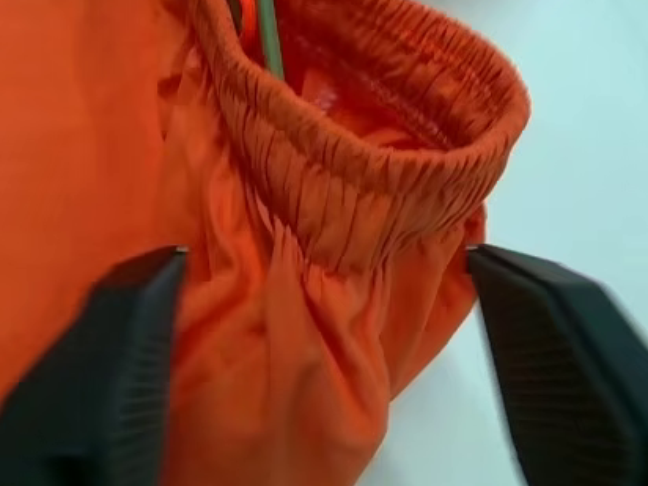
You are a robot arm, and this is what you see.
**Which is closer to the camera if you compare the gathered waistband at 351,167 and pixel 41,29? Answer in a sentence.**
Of pixel 41,29 and the gathered waistband at 351,167, the one nearer the lens is the gathered waistband at 351,167.

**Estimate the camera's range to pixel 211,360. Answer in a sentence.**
The camera sees pixel 211,360 at a depth of 10.1cm.

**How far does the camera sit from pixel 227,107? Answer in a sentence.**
The estimated depth of pixel 227,107 from the camera is 11.7cm.

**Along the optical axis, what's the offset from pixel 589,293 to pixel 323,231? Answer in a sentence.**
Relative to pixel 589,293, pixel 323,231 is further back by 2.4cm.

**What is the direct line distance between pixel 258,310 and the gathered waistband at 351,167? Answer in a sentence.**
From pixel 258,310 to the gathered waistband at 351,167 it is 2.9cm.

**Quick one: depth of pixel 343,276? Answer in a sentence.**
The range from the camera to pixel 343,276 is 10.7cm.

